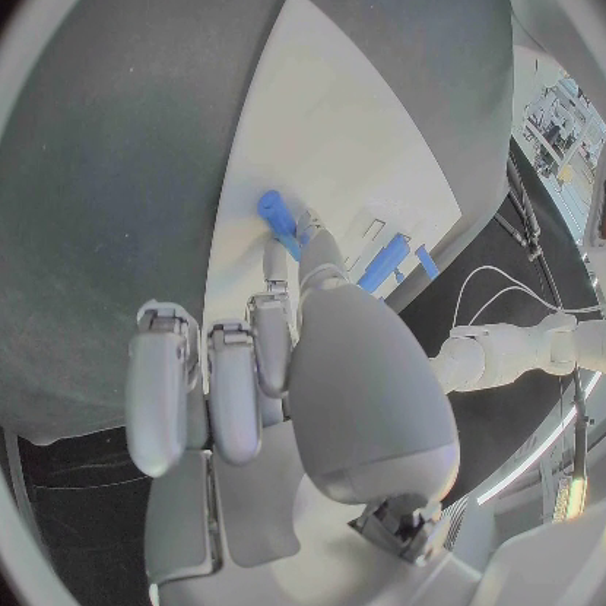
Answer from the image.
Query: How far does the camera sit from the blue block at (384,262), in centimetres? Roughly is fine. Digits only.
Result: 19
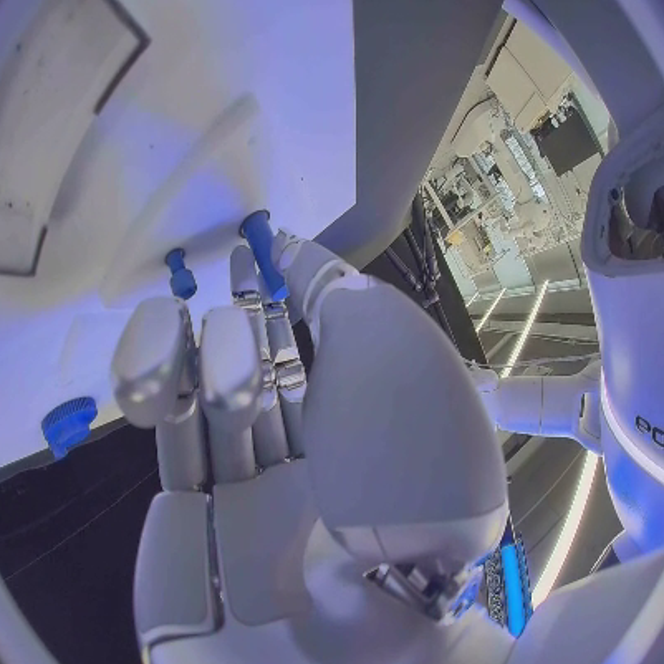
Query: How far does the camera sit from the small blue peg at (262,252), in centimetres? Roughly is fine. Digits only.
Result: 13
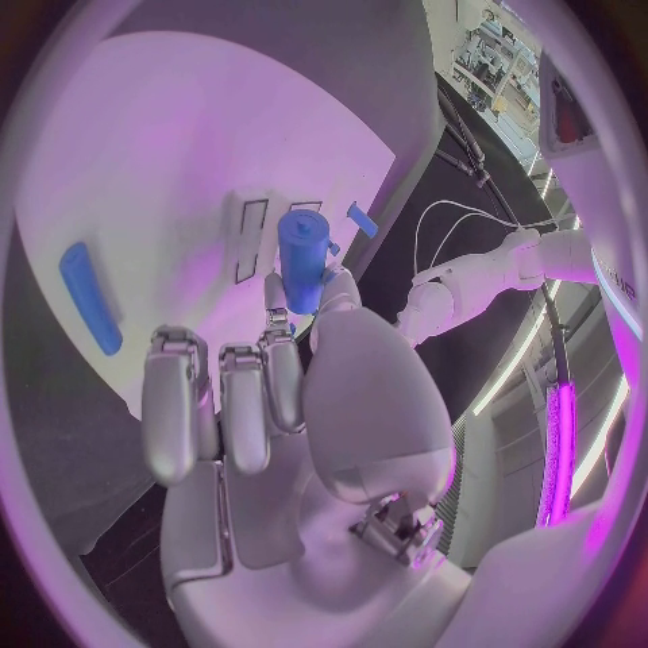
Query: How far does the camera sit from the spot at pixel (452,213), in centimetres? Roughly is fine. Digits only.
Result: 52
